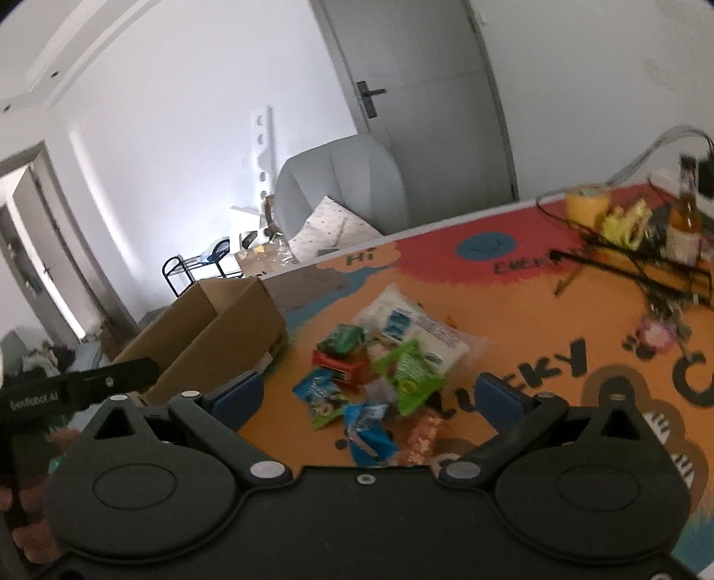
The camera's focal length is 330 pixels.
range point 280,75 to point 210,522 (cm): 211.0
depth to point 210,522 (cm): 3.9
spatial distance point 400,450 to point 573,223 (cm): 42.6
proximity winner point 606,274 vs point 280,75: point 606,274
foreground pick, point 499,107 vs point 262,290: point 262,290
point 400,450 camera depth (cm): 23.5
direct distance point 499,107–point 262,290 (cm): 189.7
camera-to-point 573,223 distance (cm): 43.9
